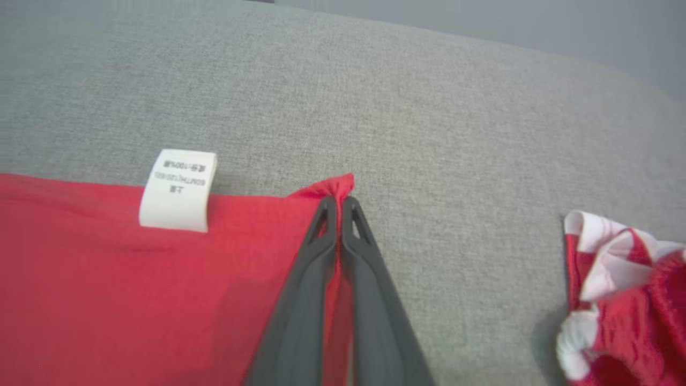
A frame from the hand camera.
I'd like the distance from the camera to the spot at pixel <527, 161>. I need it in mm. Tell me briefly. -> 157 millimetres.
Depth to the spot at pixel <589, 148>, please. I need it in mm. Tell me briefly. -> About 172 millimetres.
Depth reading at the spot at pixel <374, 197>, in mm? Tell me briefly. -> Maybe 130 millimetres.
What depth would a depth sensor at the camera report for the spot at pixel <296, 17>, in mm? Tell me briefly. -> 204 millimetres.
Are the camera and the spot at pixel <230, 176> less than 200 millimetres apart? (Y/N) -> Y
Depth reading at the spot at pixel <532, 304>, in mm? Tell me briefly. -> Roughly 116 millimetres from the viewpoint.
